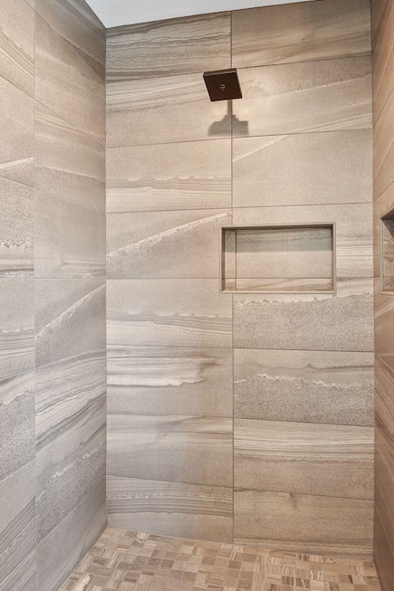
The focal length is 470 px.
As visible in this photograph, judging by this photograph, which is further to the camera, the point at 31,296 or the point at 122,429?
the point at 122,429

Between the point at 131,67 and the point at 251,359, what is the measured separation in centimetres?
142

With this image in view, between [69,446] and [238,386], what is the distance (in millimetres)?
717

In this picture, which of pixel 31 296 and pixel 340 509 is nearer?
pixel 31 296

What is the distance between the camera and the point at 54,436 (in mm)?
1705

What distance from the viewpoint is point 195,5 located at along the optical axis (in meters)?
1.93

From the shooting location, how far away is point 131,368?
2.13m

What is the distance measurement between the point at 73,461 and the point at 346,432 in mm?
1090

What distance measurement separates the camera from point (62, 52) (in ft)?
5.69

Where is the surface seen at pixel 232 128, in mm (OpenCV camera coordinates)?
(153, -719, 1980)

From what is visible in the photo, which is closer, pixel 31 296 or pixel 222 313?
pixel 31 296

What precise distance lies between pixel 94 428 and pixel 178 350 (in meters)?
0.49

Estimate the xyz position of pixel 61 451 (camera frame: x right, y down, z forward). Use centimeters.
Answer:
(-50, 57, 175)

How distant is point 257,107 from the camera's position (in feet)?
6.40

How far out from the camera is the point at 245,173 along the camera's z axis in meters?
1.97

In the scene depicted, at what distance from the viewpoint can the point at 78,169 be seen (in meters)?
1.87

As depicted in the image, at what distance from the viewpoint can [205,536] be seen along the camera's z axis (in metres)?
2.07

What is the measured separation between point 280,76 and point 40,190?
43.4 inches

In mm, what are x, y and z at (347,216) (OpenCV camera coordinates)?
(614, -323, 1880)

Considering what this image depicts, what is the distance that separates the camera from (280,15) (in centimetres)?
192

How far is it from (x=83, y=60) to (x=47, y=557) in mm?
1903
